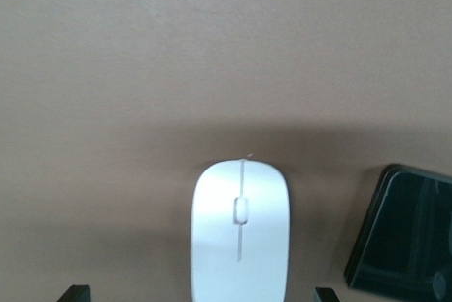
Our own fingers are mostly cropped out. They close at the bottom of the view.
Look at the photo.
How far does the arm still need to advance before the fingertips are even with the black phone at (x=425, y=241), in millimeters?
Roughly 66 mm.
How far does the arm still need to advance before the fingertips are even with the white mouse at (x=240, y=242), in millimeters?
Roughly 63 mm.
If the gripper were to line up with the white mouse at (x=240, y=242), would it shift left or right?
Right.
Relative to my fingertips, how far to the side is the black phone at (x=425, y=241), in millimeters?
Right by 132 mm.
